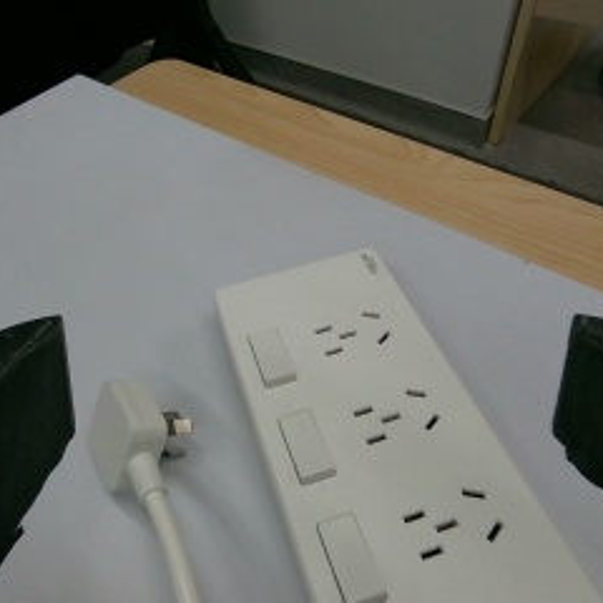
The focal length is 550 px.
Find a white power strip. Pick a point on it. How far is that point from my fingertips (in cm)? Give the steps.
Where the fingertips would meet: pixel (308, 332), depth ~ 11.2 cm
White power strip: pixel (420, 523), depth ~ 18.6 cm
Forward = object depth - fingertip depth = 18.6 - 11.2 = 7.4 cm
Right of the fingertips ~ 4.4 cm
Down from the fingertips ~ 7.0 cm
Total distance = sqrt(forward**2 + right**2 + down**2) = sqrt(7.4**2 + 4.4**2 + 7.0**2) = 11.1 cm
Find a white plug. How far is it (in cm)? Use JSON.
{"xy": [131, 428], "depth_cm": 20.6}
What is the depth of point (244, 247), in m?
0.321
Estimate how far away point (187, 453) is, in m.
0.238
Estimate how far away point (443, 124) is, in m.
1.432
